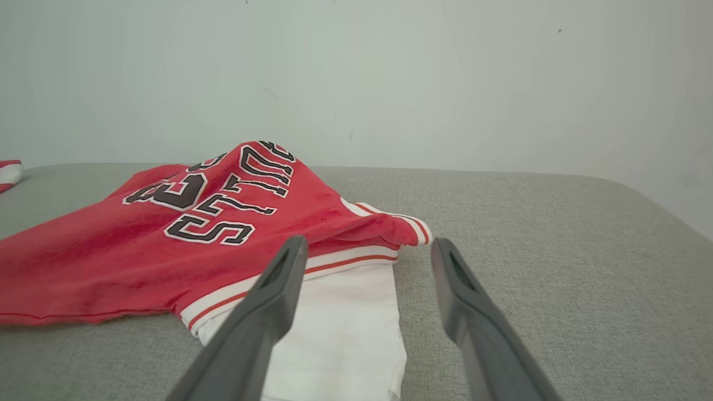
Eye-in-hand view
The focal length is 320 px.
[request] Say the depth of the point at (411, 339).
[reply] I'd estimate 8 in.
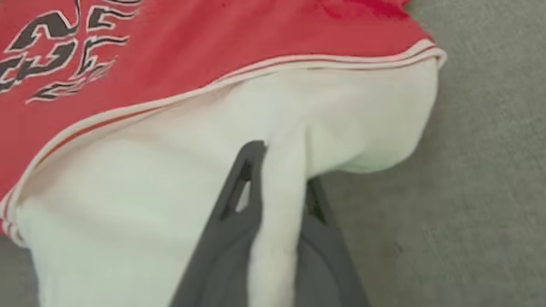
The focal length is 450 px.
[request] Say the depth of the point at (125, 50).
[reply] I'd estimate 9 in.
